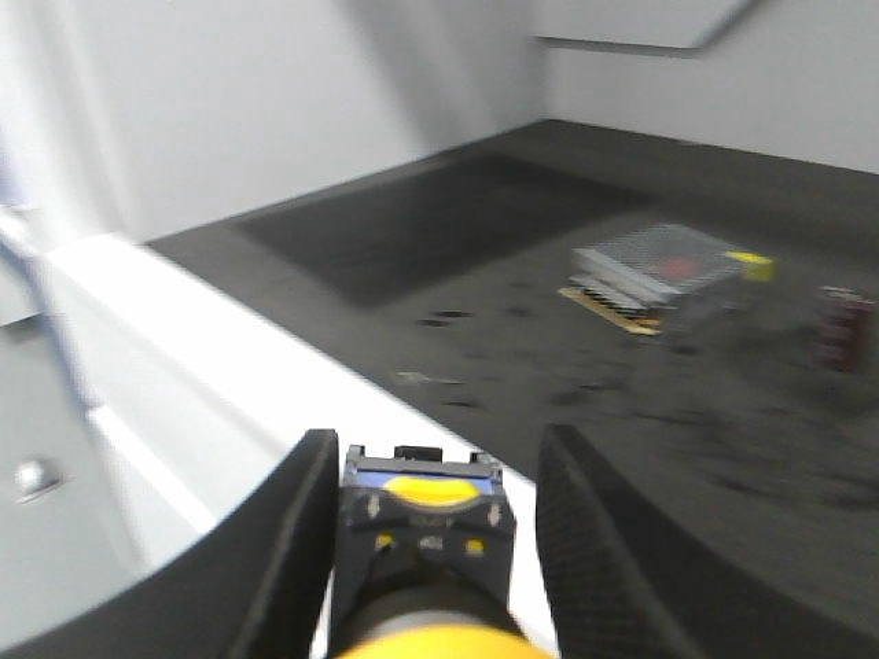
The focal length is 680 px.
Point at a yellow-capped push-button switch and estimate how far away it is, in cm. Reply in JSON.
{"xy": [419, 490], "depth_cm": 10.4}
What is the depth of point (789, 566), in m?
0.333
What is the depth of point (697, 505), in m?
0.369
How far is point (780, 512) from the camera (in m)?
0.364
